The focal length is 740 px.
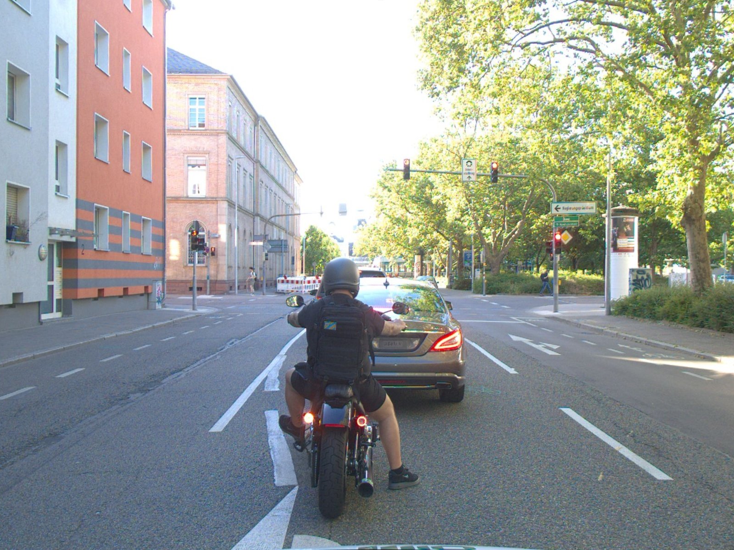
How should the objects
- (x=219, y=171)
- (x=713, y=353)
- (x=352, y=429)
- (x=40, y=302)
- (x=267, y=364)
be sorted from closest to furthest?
(x=352, y=429)
(x=267, y=364)
(x=713, y=353)
(x=40, y=302)
(x=219, y=171)

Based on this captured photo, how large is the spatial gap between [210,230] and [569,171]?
964 inches

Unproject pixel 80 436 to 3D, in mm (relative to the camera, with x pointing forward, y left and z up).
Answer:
(7289, 2793, -1501)

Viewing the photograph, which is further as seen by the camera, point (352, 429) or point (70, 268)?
point (70, 268)

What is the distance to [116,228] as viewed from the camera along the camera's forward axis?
997 inches

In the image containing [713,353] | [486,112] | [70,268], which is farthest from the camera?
[486,112]

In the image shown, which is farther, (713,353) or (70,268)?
(70,268)

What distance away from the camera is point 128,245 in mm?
26828

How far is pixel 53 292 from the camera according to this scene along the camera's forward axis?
70.5ft

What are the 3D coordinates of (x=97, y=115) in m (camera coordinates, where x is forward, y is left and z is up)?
(23.43, 8.50, 4.80)

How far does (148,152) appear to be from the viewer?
1163 inches

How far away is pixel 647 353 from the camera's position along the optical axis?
14973mm

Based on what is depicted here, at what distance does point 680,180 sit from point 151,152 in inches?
770

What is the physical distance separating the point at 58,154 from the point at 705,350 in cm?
1759

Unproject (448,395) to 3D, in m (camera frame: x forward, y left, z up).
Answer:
(8.77, -0.97, -1.36)

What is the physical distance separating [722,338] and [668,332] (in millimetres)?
2119

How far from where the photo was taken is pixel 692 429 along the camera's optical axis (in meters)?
7.57

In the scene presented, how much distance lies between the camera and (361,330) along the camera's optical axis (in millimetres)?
4748

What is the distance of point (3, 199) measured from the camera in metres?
17.4

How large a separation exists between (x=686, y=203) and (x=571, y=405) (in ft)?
46.7

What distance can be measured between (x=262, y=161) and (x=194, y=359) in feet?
168

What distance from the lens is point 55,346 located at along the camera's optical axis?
15.2 metres
